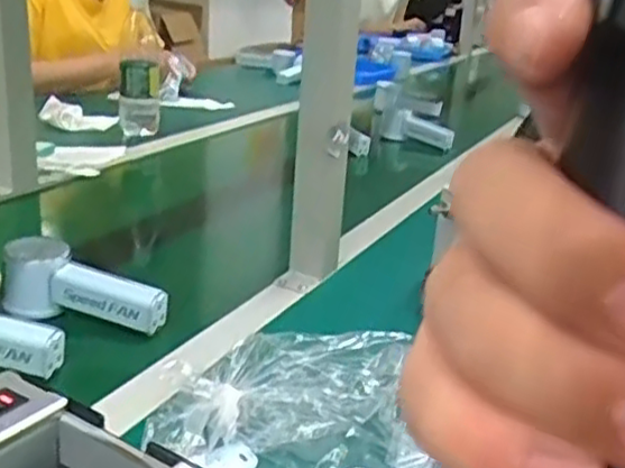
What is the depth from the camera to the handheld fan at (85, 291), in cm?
66.3
